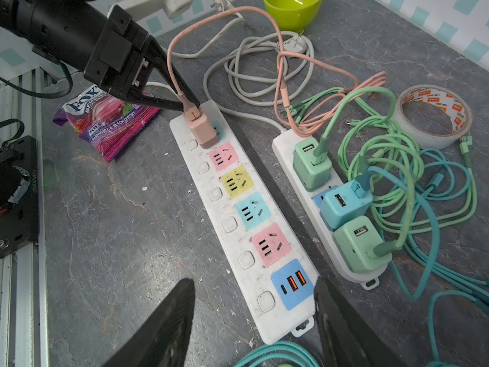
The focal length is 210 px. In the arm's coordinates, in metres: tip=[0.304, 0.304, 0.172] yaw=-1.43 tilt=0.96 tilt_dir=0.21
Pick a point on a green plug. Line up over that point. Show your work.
Green plug: pixel (311, 162)
Spot straight below the gripper: (267, 295)
Error right in the image ≈ 0.050 m
Error up in the image ≈ 0.113 m
Image right, in the arm's axes = (cos(yaw), sin(yaw)) = (cos(-1.43), sin(-1.43)) = (0.140, -0.990)
Image up, in the arm's axes = (-sin(yaw), cos(yaw)) = (0.990, 0.140)
Move = error right · image right + error up · image up = 0.050 · (0.140, -0.990) + 0.113 · (0.990, 0.140) = (0.119, -0.034) m
Goal = tip + move = (0.304, 0.304) + (0.119, -0.034) = (0.423, 0.270) m
Length of the move = √(0.119² + (-0.034)²) = 0.124 m
Lined up already (within 0.02 m)? 0.124 ≥ 0.02, so no
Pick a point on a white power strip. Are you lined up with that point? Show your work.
White power strip: pixel (273, 268)
Spot straight below the gripper: (267, 295)
Error right in the image ≈ 0.006 m
Error up in the image ≈ 0.024 m
Image right, in the arm's axes = (cos(yaw), sin(yaw)) = (cos(-1.43), sin(-1.43)) = (0.140, -0.990)
Image up, in the arm's axes = (-sin(yaw), cos(yaw)) = (0.990, 0.140)
Move = error right · image right + error up · image up = 0.006 · (0.140, -0.990) + 0.024 · (0.990, 0.140) = (0.025, -0.003) m
Goal = tip + move = (0.304, 0.304) + (0.025, -0.003) = (0.329, 0.301) m
Length of the move = √(0.025² + (-0.003)²) = 0.025 m
Lined up (within 0.02 m)? 0.025 ≥ 0.02, so no
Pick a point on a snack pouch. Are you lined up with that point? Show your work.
Snack pouch: pixel (105, 121)
Spot straight below the gripper: (267, 295)
Error right in the image ≈ -0.256 m
Error up in the image ≈ 0.230 m
Image right, in the arm's axes = (cos(yaw), sin(yaw)) = (cos(-1.43), sin(-1.43)) = (0.140, -0.990)
Image up, in the arm's axes = (-sin(yaw), cos(yaw)) = (0.990, 0.140)
Move = error right · image right + error up · image up = -0.256 · (0.140, -0.990) + 0.230 · (0.990, 0.140) = (0.192, 0.286) m
Goal = tip + move = (0.304, 0.304) + (0.192, 0.286) = (0.496, 0.590) m
Length of the move = √(0.192² + 0.286²) = 0.344 m
Lined up (within 0.02 m)? 0.344 ≥ 0.02, so no
